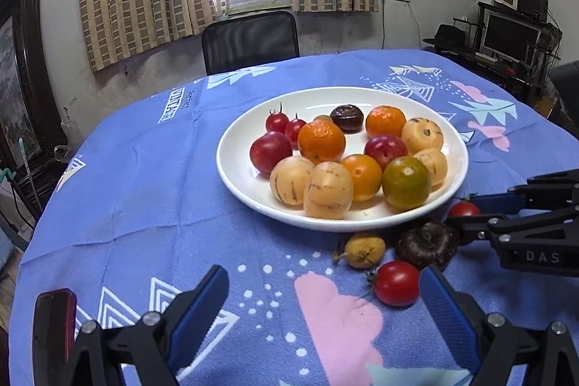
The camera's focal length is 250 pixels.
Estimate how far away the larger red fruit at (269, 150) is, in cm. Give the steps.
Real size ≈ 4.0 cm
Endpoints: (253, 165), (286, 136)
Size in pixels = √((286 − 253)² + (165 − 136)²) = 44 px
Depth = focal length × real size / size in pixels = 250 × 4.0 / 44 = 22.7 cm
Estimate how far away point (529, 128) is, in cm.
30.9
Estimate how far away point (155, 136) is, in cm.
32.6
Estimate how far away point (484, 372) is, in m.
0.044
